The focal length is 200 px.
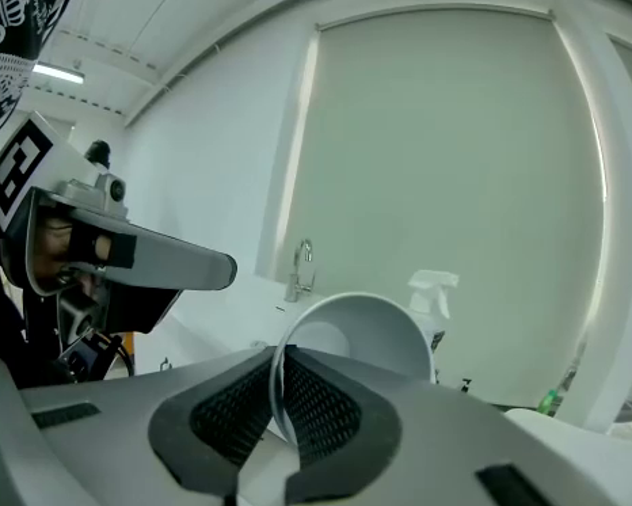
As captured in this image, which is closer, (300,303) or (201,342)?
(201,342)

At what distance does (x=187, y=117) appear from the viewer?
54.20 inches

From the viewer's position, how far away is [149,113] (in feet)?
6.223

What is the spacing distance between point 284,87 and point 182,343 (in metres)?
1.312

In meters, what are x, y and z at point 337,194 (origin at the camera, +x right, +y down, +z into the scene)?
(0.110, -0.292, 0.992)

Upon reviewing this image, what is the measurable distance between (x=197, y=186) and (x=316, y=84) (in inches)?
41.49

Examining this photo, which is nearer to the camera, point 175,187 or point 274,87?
point 274,87

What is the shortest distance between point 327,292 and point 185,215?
1.138 metres

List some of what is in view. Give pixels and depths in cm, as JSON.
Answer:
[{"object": "cup", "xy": [365, 333], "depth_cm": 13.3}]

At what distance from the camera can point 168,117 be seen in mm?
1571

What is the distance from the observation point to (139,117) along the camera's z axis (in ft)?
6.950

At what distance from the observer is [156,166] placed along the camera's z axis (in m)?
1.567

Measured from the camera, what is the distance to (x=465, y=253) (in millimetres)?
772

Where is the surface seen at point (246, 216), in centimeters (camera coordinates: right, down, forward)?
(-36.5, -19.2, 100.0)

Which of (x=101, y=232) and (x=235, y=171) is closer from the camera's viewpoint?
(x=101, y=232)

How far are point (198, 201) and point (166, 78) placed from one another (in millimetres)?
2057

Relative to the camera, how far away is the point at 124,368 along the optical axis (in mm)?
846

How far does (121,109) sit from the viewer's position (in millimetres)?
2080
